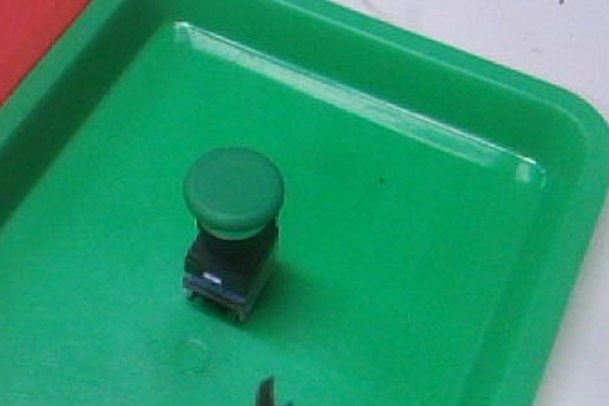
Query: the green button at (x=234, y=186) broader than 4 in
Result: Nope
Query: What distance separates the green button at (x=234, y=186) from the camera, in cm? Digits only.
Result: 32.6
